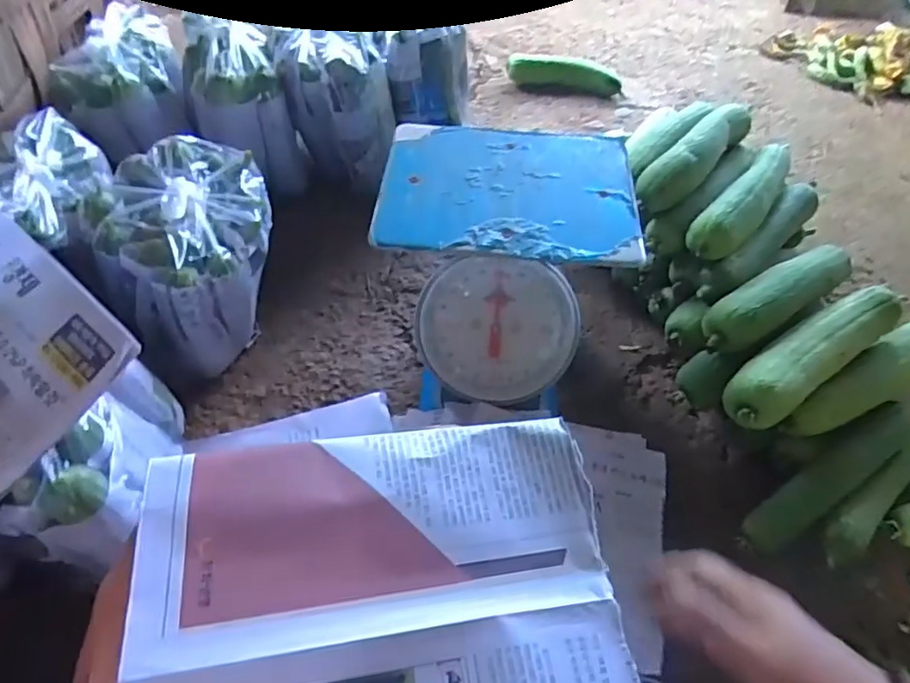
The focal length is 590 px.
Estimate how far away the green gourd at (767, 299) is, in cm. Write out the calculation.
Opposite edges: (706, 345), (841, 248)
Physical size ≈ 21.6 cm
Size in pixels = √((841 - 706)² + (345 - 248)²) = 166 px
Distance = focal length × physical size / size in pixels = 590 × 21.6 / 166 = 76.8 cm
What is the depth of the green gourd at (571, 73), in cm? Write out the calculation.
Opposite edges: (506, 69), (621, 81)
Physical size ≈ 27.1 cm
Size in pixels = √((621 - 506)² + (81 - 69)²) = 116 px
Distance = focal length × physical size / size in pixels = 590 × 27.1 / 116 = 137.8 cm
